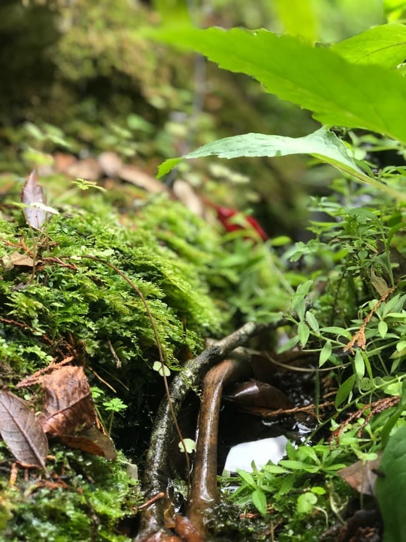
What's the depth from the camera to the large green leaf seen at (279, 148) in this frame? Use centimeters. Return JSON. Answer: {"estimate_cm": 35.0}
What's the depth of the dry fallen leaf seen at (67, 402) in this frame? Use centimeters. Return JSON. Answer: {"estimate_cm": 36.1}
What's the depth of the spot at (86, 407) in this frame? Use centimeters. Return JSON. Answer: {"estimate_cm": 36.4}
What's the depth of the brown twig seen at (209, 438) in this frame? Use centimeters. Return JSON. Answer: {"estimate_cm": 39.3}
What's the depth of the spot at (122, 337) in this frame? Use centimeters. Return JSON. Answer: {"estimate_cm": 41.0}
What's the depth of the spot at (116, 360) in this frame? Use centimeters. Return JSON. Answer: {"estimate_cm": 40.0}
